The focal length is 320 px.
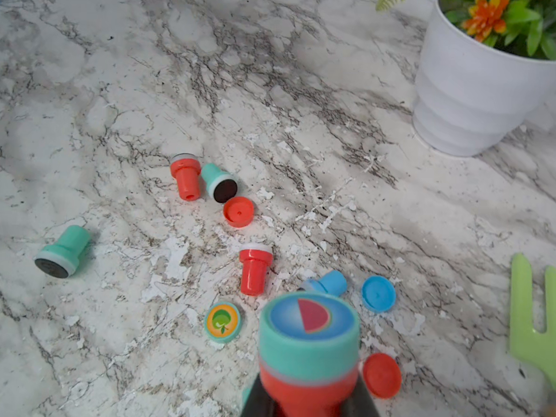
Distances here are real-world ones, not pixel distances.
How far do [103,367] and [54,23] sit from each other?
43.9 cm

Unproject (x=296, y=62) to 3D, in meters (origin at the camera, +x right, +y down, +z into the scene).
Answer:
(0.026, -0.174, 0.405)

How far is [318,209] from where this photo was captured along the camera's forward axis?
0.945 ft

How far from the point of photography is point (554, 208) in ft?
0.940

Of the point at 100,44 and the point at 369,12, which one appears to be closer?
the point at 100,44

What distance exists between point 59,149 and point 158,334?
211mm

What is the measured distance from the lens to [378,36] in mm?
441

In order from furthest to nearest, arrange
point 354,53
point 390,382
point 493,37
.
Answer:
point 354,53, point 493,37, point 390,382

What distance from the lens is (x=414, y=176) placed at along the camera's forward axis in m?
0.307

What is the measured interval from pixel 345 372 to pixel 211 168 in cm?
23.8

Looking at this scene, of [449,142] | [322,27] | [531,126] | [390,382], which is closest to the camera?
[390,382]

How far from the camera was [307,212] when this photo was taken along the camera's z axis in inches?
11.32

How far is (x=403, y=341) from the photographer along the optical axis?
22.7cm

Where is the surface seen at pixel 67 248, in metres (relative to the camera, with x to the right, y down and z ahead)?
(-0.156, 0.028, 0.248)

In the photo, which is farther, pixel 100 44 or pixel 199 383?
pixel 100 44

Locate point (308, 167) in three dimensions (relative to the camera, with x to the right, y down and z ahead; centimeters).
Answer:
(3.2, -3.8, 31.5)

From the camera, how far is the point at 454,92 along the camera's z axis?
0.862 ft

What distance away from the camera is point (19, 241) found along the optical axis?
275 millimetres

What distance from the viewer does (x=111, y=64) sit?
15.75 inches

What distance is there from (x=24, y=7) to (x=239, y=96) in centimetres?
35.2

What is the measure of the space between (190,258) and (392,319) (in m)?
0.166

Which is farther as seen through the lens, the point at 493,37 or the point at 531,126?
the point at 531,126

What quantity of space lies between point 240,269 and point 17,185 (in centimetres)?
22.1
